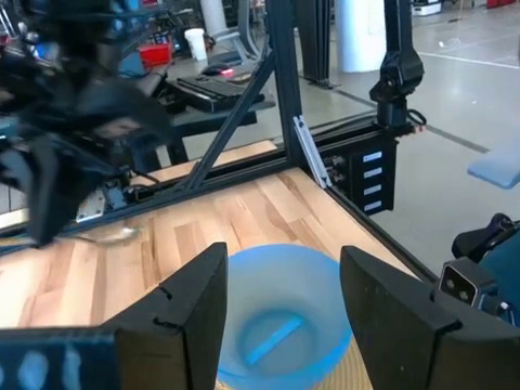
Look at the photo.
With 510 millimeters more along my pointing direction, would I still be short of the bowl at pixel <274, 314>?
no
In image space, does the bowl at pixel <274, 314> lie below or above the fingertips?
below
